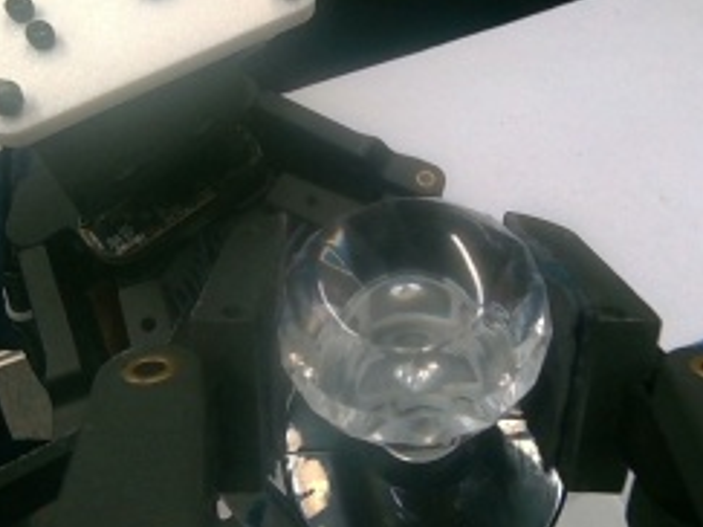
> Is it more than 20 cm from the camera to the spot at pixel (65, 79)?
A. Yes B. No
B
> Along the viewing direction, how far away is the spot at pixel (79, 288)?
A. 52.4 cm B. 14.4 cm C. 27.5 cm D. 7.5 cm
B
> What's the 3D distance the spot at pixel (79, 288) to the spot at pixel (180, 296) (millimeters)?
23 mm
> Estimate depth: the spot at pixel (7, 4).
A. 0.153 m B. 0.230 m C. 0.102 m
C
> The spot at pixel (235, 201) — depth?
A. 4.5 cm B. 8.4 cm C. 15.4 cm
C
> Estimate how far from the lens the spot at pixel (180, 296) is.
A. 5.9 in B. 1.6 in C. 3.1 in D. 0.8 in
A
